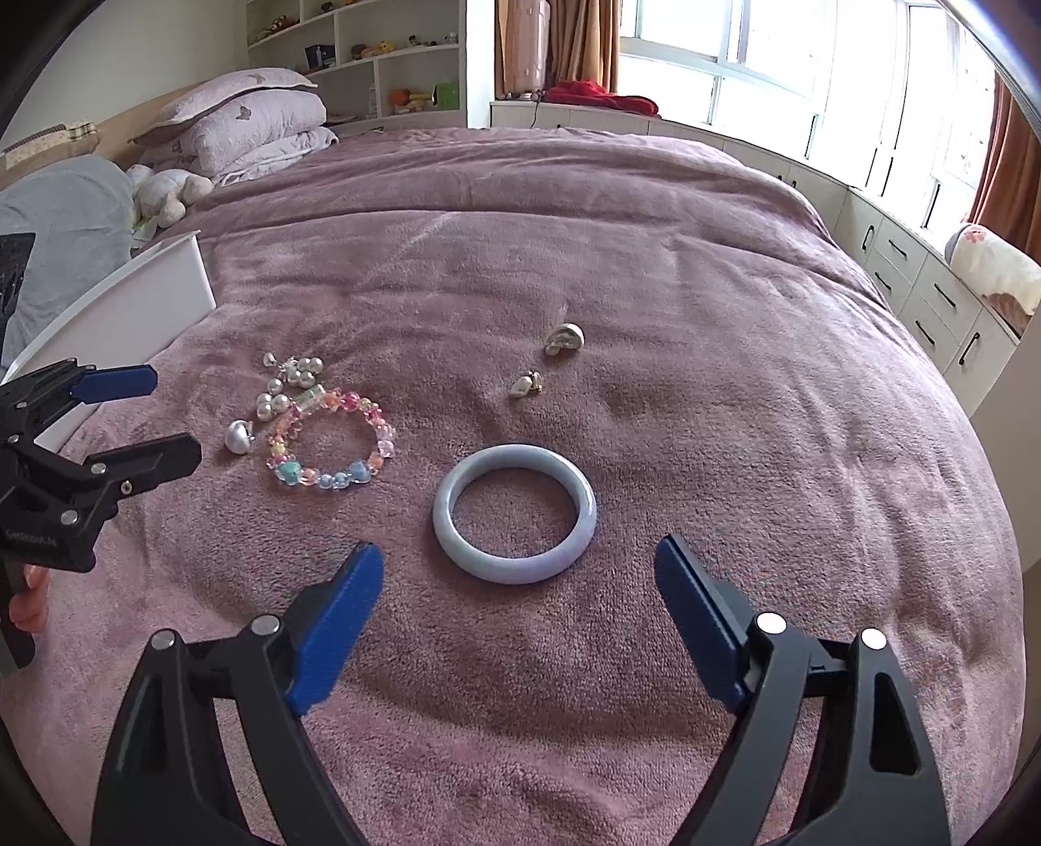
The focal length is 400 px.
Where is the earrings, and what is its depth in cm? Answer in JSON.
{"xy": [565, 339], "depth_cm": 25.6}
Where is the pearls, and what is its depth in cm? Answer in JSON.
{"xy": [276, 385], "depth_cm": 23.3}
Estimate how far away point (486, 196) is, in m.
0.45
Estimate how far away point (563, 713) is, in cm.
12.1
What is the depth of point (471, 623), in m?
0.14
